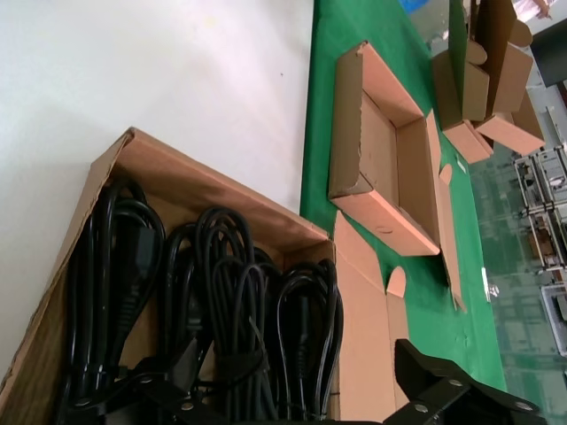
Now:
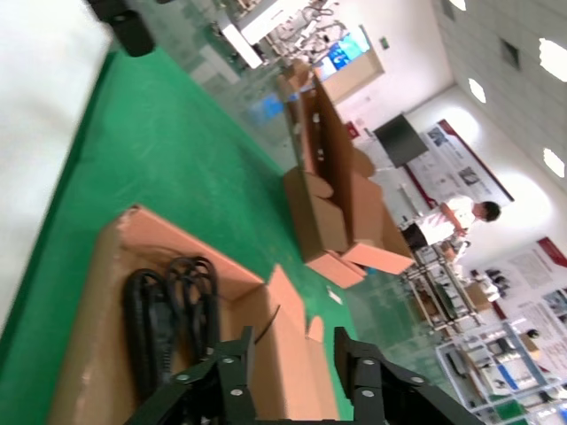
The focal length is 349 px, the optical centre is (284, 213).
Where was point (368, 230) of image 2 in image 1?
[507, 107]
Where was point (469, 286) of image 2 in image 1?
out of view
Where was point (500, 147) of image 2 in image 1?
out of view
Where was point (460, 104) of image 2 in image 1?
out of view
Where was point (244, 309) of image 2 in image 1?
[407, 131]
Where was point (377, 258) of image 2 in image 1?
[509, 135]
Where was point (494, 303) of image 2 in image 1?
out of view
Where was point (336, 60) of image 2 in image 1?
out of view
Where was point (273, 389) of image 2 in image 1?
[425, 173]
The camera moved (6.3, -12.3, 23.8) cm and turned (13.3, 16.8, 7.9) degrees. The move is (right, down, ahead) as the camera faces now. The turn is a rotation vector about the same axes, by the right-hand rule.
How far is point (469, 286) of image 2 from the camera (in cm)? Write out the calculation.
In image 1: out of view, so can't triangulate
Depth by eye ~ 416.3 cm
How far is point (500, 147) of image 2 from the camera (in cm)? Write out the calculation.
In image 1: out of view, so can't triangulate
Depth by eye ~ 510.5 cm
